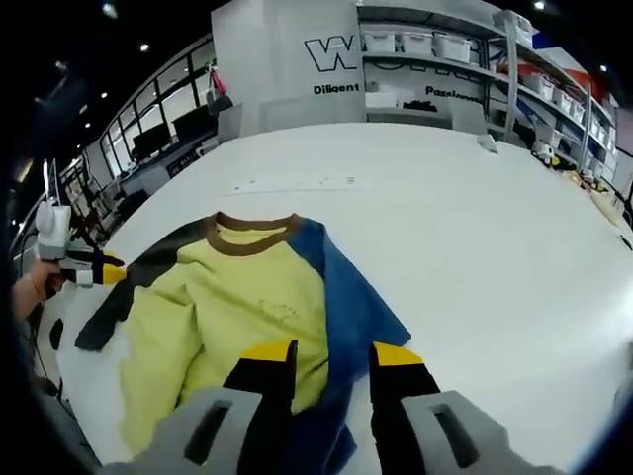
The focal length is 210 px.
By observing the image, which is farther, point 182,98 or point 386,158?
point 182,98

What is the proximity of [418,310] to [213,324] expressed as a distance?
16.3 centimetres

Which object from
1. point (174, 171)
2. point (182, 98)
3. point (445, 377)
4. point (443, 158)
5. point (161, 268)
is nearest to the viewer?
point (445, 377)

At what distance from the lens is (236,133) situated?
171.3cm

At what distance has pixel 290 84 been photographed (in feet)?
6.13

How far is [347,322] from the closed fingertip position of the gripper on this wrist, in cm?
0.8

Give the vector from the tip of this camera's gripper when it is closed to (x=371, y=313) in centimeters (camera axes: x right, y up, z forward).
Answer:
(1.9, 1.0, 1.2)

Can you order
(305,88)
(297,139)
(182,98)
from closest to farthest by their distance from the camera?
(297,139)
(305,88)
(182,98)

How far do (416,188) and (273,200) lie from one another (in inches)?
9.23

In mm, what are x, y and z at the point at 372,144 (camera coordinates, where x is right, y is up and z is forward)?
(116, 272, 493)

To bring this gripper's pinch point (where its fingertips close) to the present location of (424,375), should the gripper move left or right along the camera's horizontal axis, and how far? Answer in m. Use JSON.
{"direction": "right", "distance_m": 0.027}

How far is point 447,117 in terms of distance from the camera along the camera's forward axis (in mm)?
1338

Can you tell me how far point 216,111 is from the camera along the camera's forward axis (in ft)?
5.86

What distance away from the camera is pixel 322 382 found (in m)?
0.11

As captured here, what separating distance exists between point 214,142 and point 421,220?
93.59 inches

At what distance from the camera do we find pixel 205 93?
2.25m

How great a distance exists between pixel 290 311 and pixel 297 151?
473 mm

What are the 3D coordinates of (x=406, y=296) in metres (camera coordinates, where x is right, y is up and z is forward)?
(0.070, -0.043, 0.174)

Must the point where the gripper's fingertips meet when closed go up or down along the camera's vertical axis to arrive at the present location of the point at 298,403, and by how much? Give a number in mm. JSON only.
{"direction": "down", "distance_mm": 41}

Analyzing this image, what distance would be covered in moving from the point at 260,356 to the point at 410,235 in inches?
8.09

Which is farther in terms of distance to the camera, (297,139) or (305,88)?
(305,88)

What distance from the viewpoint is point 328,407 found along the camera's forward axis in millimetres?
103

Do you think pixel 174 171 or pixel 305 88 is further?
pixel 305 88

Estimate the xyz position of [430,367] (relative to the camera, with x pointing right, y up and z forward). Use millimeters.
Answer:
(77, -90, 125)

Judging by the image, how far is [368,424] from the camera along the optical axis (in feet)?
0.34

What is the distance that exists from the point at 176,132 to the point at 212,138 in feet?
5.26

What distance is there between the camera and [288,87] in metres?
1.90
